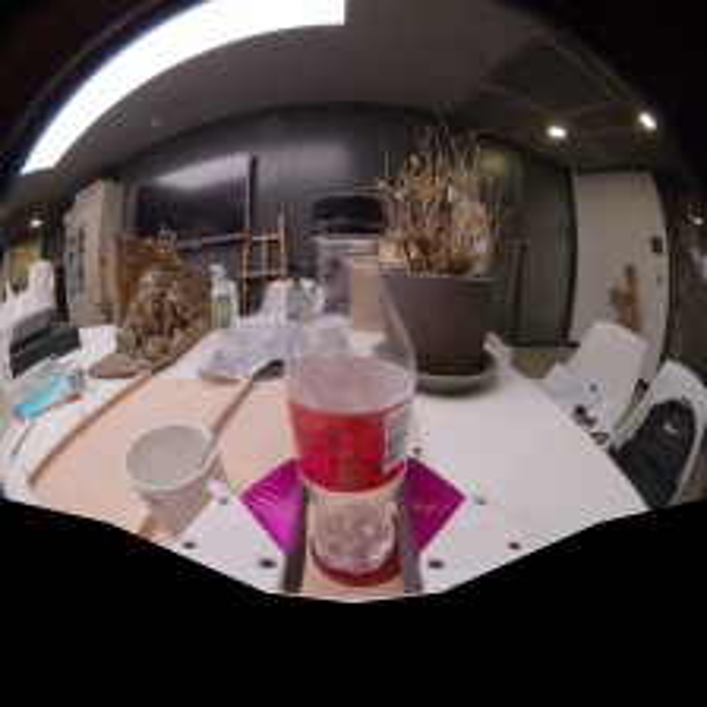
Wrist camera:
(1) From where this photo was taken, how far away is the cup at (172,465)?
Solution: 0.21 m
(2) How much extra distance from the camera does point (506,149) have compared with point (427,370)?
Solution: 1.67 m
(3) Guess how far point (405,140) is from the lens.
Solution: 2.07 m
(4) distance from the cup at (172,465) to point (187,244)?
Solution: 2.74 m
